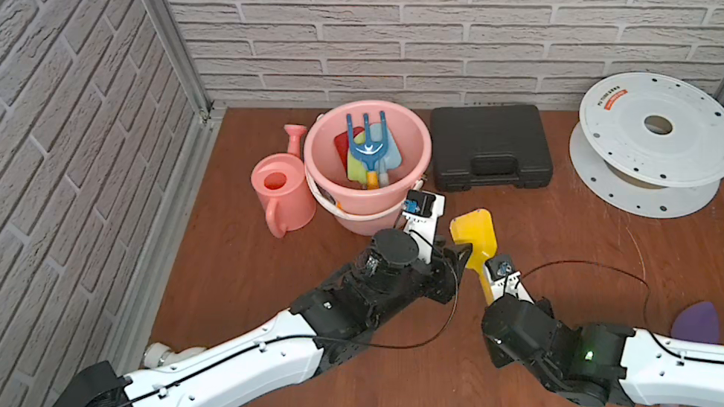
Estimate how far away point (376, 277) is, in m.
0.580
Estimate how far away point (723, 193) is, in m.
1.086
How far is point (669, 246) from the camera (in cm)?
101.1
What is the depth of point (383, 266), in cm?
58.3
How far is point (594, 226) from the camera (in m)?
1.037
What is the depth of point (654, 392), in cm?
53.5
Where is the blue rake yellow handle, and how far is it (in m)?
(370, 158), 0.991 m
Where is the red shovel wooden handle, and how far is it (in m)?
(341, 149), 1.000 m
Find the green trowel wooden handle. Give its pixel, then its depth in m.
(356, 169), 1.000 m
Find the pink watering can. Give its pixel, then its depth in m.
(290, 203), 0.945 m
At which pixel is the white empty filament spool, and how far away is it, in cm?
(658, 146), 103.8 cm
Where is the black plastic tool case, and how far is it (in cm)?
(508, 145), 109.9 cm
